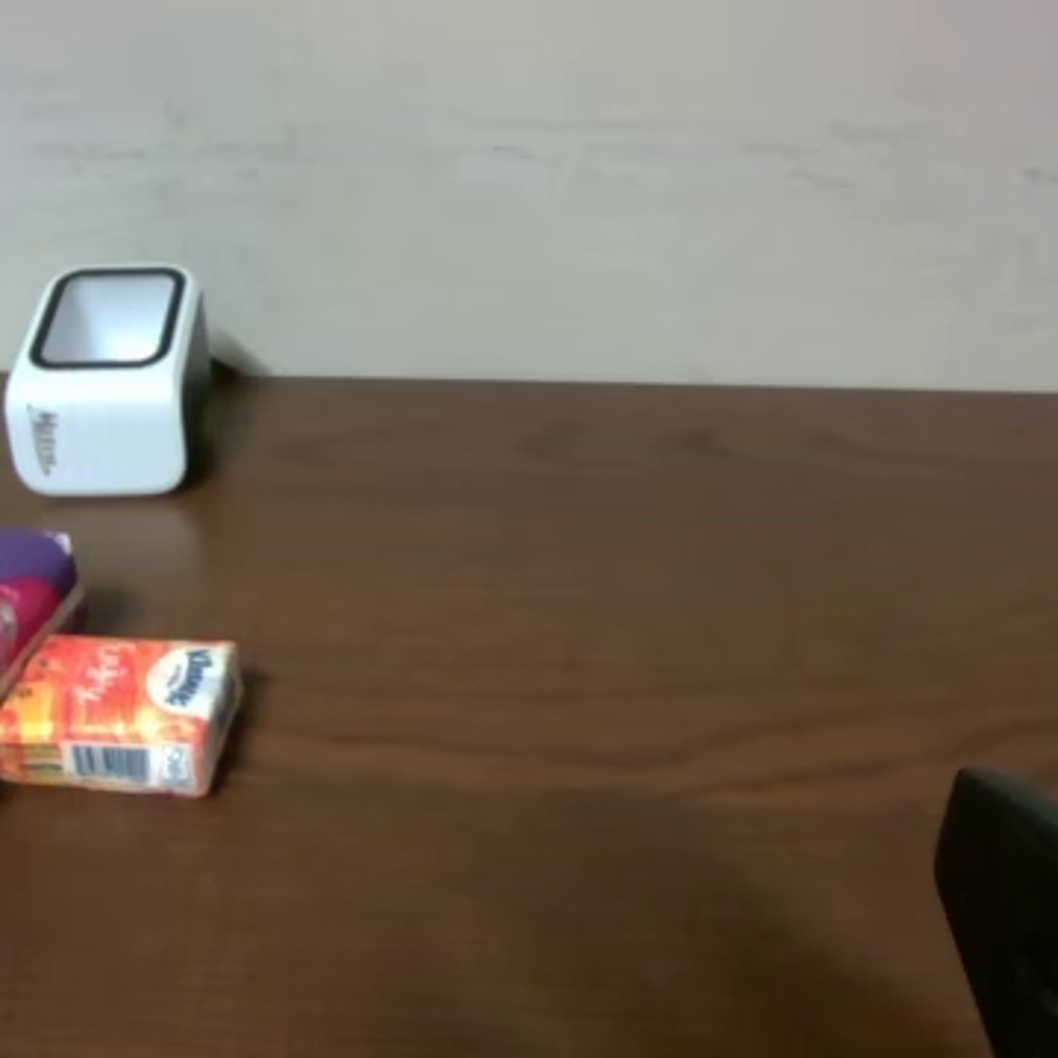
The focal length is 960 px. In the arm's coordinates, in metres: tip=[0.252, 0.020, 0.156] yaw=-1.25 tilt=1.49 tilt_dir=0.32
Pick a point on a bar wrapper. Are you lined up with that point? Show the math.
Bar wrapper: pixel (116, 709)
Where the gripper would land if it went straight down: below the picture
Gap right in the picture ≈ -0.106 m
Gap up in the picture ≈ 0.171 m
Picture right, in the arm's axes = (cos(yaw), sin(yaw)) = (cos(-1.25), sin(-1.25)) = (0.315, -0.949)
Picture up, in the arm's axes = (-sin(yaw), cos(yaw)) = (0.949, 0.315)
Move = gap right × picture right + gap up × picture up = -0.106 × (0.315, -0.949) + 0.171 × (0.949, 0.315) = (0.129, 0.154) m
New position = tip + move = (0.252, 0.020) + (0.129, 0.154) = (0.381, 0.174) m
Length of the move = √(0.129² + 0.154²) = 0.201 m
Lined up (within 0.02 m)? 0.201 ≥ 0.02, so no
